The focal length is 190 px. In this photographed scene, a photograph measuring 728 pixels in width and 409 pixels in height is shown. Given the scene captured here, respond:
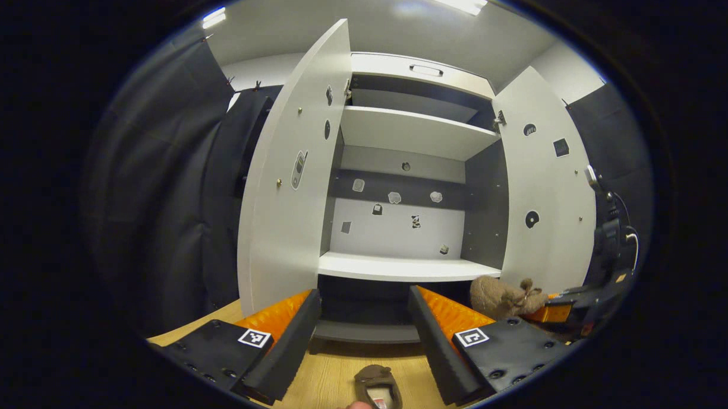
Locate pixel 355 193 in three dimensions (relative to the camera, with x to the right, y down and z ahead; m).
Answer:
(-0.033, -0.045, 0.705)

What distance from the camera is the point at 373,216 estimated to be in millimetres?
698

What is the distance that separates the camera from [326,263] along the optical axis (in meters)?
0.438

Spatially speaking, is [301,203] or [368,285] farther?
[368,285]

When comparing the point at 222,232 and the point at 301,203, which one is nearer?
the point at 301,203

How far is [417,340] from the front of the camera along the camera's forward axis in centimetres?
32.9

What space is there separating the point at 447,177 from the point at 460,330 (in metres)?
0.728

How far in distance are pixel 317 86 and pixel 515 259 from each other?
1.865 ft

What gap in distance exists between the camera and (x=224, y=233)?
0.757 metres

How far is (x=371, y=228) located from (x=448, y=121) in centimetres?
49.2

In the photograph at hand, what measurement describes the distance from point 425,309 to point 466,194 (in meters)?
0.703

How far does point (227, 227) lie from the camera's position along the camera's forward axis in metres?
0.775

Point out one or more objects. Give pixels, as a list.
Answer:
- wooden floor (335, 376)

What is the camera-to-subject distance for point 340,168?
71.3cm

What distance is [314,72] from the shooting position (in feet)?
0.640

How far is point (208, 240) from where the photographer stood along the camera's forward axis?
67.8 centimetres

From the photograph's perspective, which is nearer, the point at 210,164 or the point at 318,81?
the point at 318,81

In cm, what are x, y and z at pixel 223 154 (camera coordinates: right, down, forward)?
(-71.4, -29.1, 74.1)
